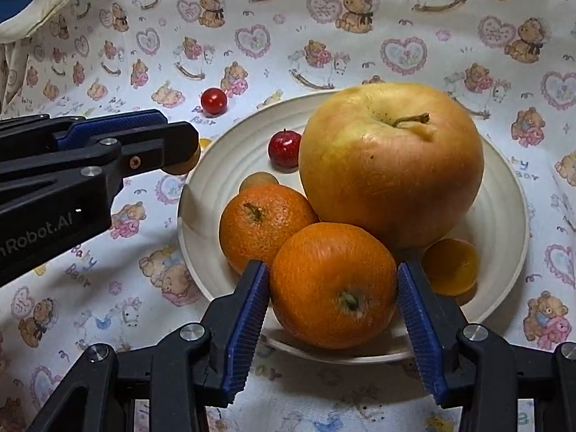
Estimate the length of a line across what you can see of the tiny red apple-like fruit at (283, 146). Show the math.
Actual span ~ 2.8 cm
Endpoints: (281, 171), (286, 129)
Span in pixels = sqrt((286 - 281)**2 + (171 - 129)**2) = 42 px
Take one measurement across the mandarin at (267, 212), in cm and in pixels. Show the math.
Actual span ~ 4.5 cm
Endpoints: (224, 254), (293, 188)
Span in pixels = sqrt((293 - 224)**2 + (254 - 188)**2) = 95 px
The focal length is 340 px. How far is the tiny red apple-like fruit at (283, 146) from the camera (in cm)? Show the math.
Distance = focal length * actual span / span in pixels = 340 * 2.8 / 42 = 22.7 cm
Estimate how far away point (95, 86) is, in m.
0.342
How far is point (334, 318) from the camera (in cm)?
10.5
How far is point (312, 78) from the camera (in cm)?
28.2
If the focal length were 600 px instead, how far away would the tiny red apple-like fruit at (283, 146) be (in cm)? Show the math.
Distance = focal length * actual span / span in pixels = 600 * 2.8 / 42 = 40.0 cm
